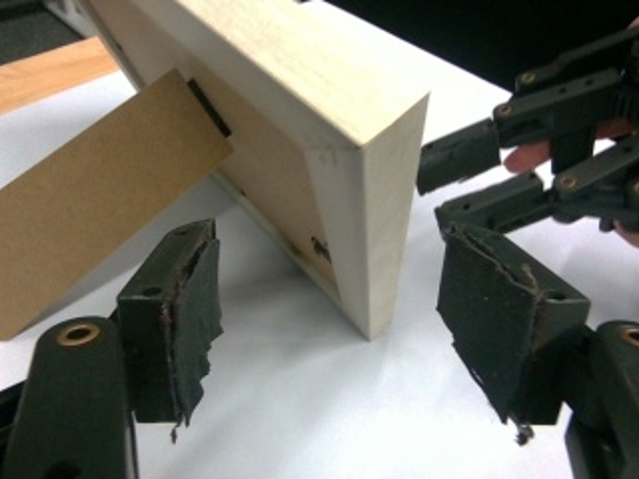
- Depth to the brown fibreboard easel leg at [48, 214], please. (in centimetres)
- 18.8 centimetres
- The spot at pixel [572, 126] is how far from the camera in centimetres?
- 20.2 centimetres
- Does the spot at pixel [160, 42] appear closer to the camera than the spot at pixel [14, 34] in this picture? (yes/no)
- yes
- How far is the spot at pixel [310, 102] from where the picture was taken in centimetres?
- 8.8 centimetres
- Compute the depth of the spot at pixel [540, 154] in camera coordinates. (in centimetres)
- 22.0 centimetres
